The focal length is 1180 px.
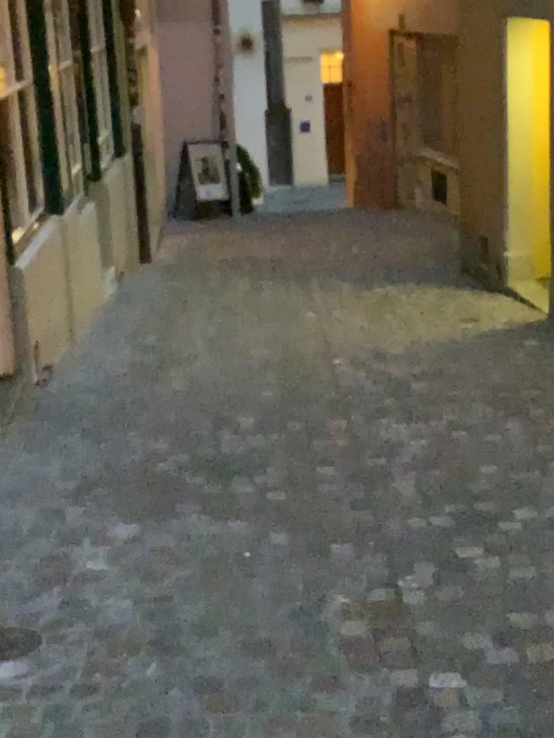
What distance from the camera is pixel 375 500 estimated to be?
4089mm

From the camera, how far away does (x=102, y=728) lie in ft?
8.73

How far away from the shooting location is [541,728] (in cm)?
263

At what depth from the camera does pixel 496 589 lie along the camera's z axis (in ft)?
11.0

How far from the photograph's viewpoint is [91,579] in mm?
3452

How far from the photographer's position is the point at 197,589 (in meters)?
3.37

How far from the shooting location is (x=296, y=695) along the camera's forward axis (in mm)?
2799

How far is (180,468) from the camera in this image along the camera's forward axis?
4.47 metres

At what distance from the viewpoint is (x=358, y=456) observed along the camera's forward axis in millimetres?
4550
